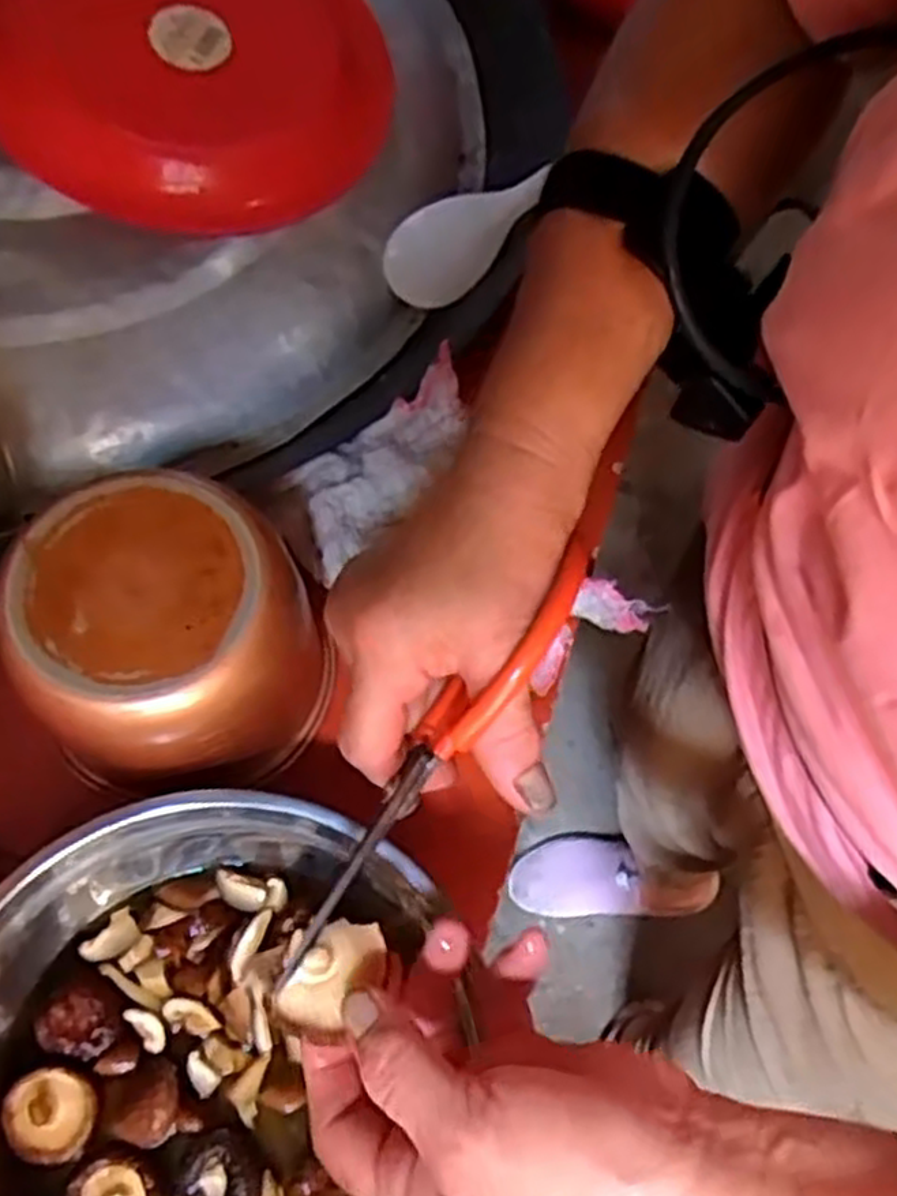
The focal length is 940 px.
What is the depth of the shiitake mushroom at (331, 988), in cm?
31.8
